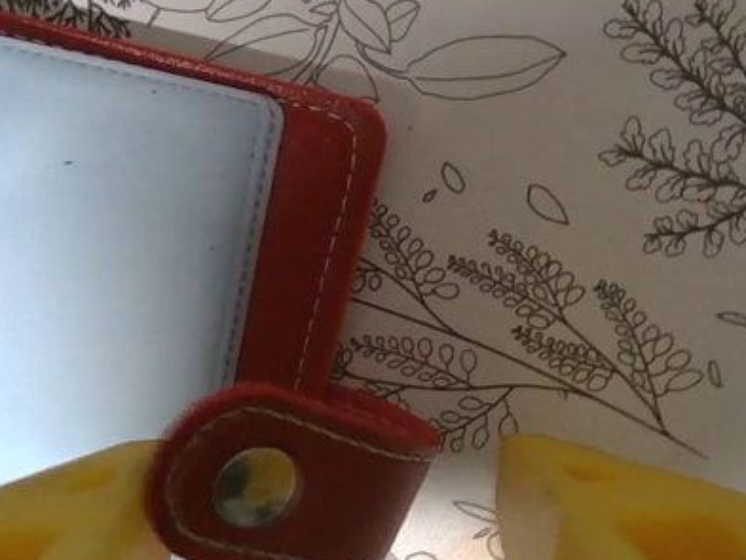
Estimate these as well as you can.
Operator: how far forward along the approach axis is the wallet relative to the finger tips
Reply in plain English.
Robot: Measured along the approach axis, the fingertips are short of the wallet by 0.027 meters.
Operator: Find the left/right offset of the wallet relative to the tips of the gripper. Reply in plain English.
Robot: The lateral shift required before the jaws line up with the wallet is 0.047 meters left.
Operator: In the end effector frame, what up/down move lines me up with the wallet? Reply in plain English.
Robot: To line the gripper up with the wallet in its own frame, it must move 0.017 meters up.
